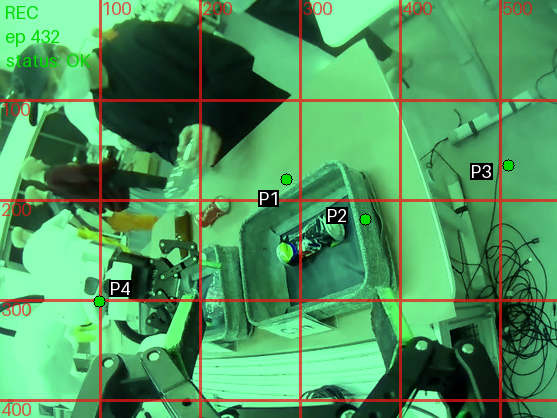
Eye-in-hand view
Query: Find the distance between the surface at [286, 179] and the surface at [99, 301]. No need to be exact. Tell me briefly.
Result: Somewhere around 0.47 m.
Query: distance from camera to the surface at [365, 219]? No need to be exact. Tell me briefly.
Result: Roughly 0.45 m from the viewpoint.
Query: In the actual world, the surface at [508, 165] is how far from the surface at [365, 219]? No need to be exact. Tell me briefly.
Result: ~1.10 m
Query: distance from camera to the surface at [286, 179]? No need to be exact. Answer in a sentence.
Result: It's roughly 0.71 m from the lens.
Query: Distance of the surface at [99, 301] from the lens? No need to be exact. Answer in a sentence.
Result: That's 0.39 m.
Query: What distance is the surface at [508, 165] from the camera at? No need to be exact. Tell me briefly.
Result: Roughly 1.09 m from the viewpoint.
